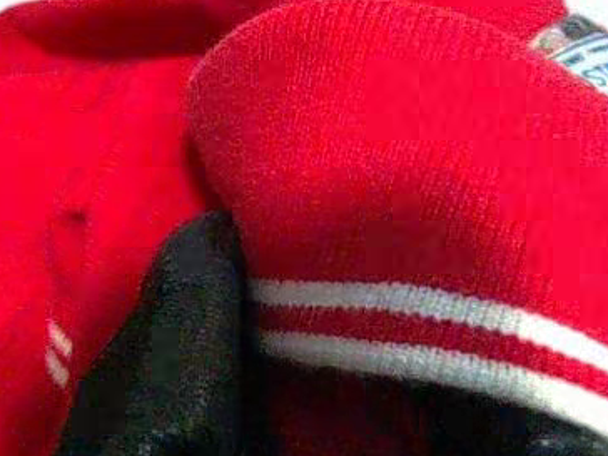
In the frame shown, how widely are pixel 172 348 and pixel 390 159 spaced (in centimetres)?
2.8

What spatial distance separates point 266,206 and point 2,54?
0.136 metres

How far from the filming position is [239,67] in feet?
0.289

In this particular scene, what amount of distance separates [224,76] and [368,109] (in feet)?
0.087

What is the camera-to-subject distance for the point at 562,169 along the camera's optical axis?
2.57 inches

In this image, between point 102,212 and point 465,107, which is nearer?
point 465,107

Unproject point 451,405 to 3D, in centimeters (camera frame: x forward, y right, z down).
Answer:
(6.3, 1.3, 1.6)

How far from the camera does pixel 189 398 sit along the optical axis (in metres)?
0.060

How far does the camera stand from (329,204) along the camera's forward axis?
71 mm

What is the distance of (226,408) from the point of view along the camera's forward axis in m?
0.063

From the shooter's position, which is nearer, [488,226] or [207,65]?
[488,226]

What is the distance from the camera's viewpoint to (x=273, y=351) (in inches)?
2.88

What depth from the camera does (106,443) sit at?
59 mm

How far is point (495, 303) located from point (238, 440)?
2.8cm

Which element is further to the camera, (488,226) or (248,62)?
(248,62)

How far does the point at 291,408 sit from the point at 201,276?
0.017 m

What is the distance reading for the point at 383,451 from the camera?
0.233 feet

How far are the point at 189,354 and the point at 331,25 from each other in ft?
0.136

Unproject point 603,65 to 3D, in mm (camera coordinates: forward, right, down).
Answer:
(129, 56, -31)

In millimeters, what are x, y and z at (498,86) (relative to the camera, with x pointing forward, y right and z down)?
(70, 20, -15)

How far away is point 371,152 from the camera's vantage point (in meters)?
0.070
